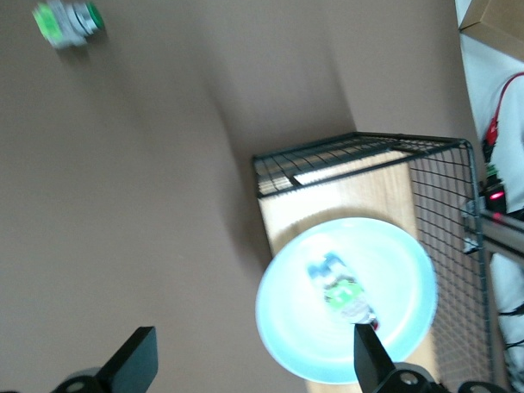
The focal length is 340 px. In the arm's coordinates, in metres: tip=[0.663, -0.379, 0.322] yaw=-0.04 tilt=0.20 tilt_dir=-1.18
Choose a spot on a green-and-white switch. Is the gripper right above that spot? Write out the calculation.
Green-and-white switch: pixel (67, 21)
Where the gripper would land: (251, 189)
Gap right in the picture ≈ -0.206 m
Gap up in the picture ≈ 0.215 m
Picture right, in the arm's axes = (cos(yaw), sin(yaw)) = (cos(-0.04), sin(-0.04)) = (0.999, -0.040)
Picture up, in the arm's axes = (-sin(yaw), cos(yaw)) = (0.040, 0.999)
Move = gap right · picture right + gap up · picture up = -0.206 · (0.999, -0.040) + 0.215 · (0.040, 0.999) = (-0.197, 0.223) m
New position = tip + move = (0.663, -0.379) + (-0.197, 0.223) = (0.466, -0.156) m
Distance to move = √((-0.197)² + 0.223²) = 0.298 m
Lined up (within 0.02 m)? 0.298 ≥ 0.02, so no
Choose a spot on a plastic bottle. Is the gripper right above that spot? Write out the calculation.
Plastic bottle: pixel (342, 291)
Where the gripper would land: (251, 189)
Gap right in the picture ≈ 0.081 m
Gap up in the picture ≈ -0.060 m
Picture right, in the arm's axes = (cos(yaw), sin(yaw)) = (cos(-0.04), sin(-0.04)) = (0.999, -0.040)
Picture up, in the arm's axes = (-sin(yaw), cos(yaw)) = (0.040, 0.999)
Move = gap right · picture right + gap up · picture up = 0.081 · (0.999, -0.040) + (-0.060) · (0.040, 0.999) = (0.079, -0.063) m
New position = tip + move = (0.663, -0.379) + (0.079, -0.063) = (0.742, -0.442) m
Distance to move = √(0.079² + (-0.063)²) = 0.101 m
Lined up (within 0.02 m)? 0.101 ≥ 0.02, so no
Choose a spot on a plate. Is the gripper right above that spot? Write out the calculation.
Plate: pixel (297, 310)
Where the gripper would land: (251, 189)
Gap right in the picture ≈ 0.042 m
Gap up in the picture ≈ -0.091 m
Picture right, in the arm's axes = (cos(yaw), sin(yaw)) = (cos(-0.04), sin(-0.04)) = (0.999, -0.040)
Picture up, in the arm's axes = (-sin(yaw), cos(yaw)) = (0.040, 0.999)
Move = gap right · picture right + gap up · picture up = 0.042 · (0.999, -0.040) + (-0.091) · (0.040, 0.999) = (0.038, -0.093) m
New position = tip + move = (0.663, -0.379) + (0.038, -0.093) = (0.701, -0.472) m
Distance to move = √(0.038² + (-0.093)²) = 0.100 m
Lined up (within 0.02 m)? 0.100 ≥ 0.02, so no
